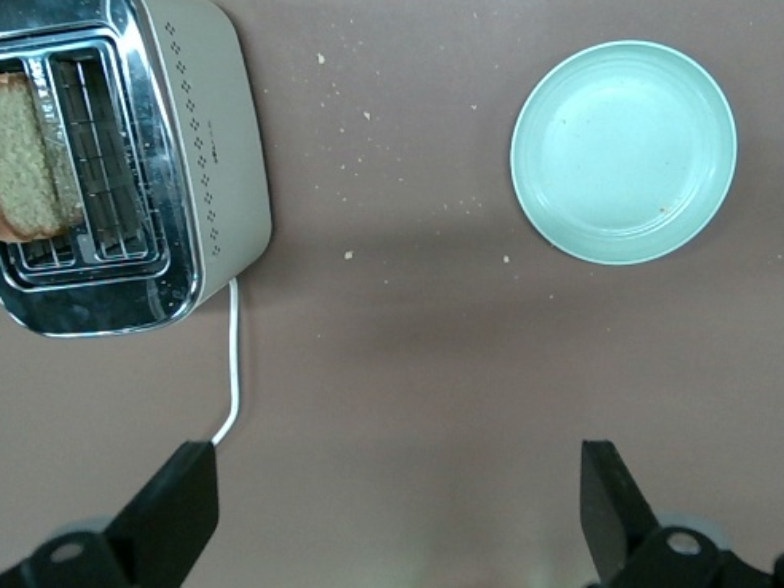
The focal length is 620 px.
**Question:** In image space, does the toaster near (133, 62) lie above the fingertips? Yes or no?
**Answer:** yes

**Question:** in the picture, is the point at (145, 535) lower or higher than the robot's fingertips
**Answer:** lower

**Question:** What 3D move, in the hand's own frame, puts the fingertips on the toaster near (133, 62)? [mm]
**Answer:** 184 millimeters left, 142 millimeters up, 237 millimeters forward

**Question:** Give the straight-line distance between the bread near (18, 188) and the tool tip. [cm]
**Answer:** approximately 34.4 centimeters

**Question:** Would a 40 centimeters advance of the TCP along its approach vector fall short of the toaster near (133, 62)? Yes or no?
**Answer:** no

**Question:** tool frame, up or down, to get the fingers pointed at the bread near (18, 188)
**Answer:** up

